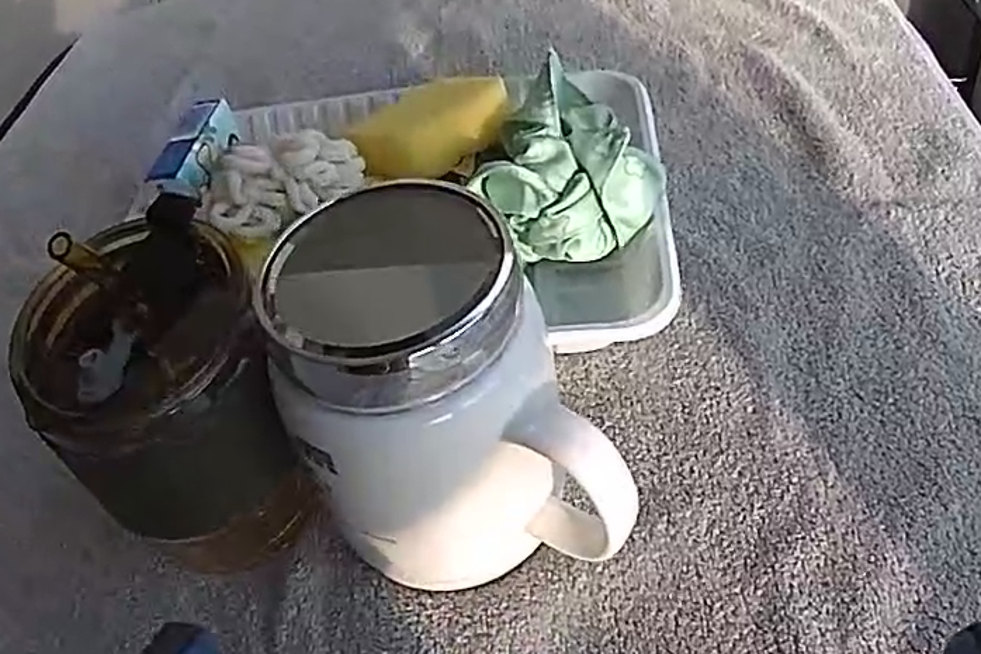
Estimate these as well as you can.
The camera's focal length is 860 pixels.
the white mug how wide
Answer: 8.0 cm
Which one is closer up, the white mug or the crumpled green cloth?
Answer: the white mug
